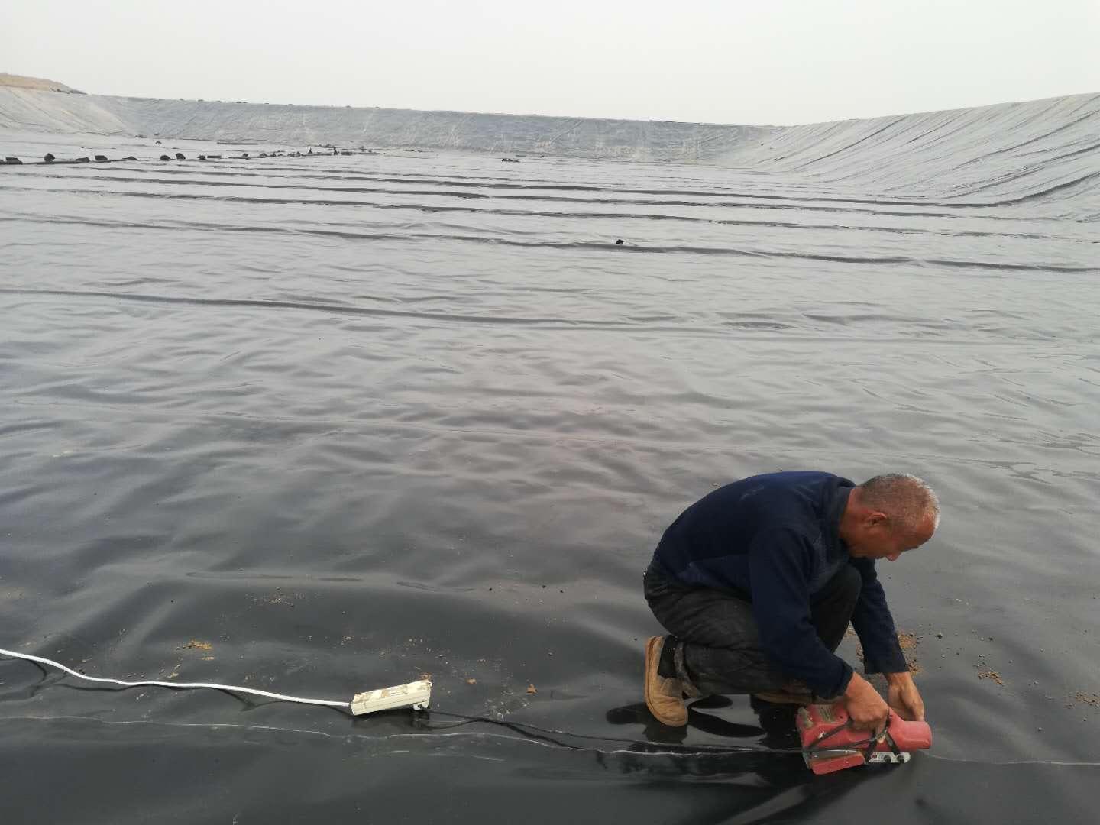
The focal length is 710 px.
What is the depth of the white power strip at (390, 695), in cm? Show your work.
Opposite edges: (350, 710), (431, 692)
True span ≈ 29.9 cm
Span in pixels = √((431 − 350)² + (710 − 692)²) = 83 px
Distance from the camera = focal length × true span / span in pixels = 710 × 29.9 / 83 = 255.8 cm
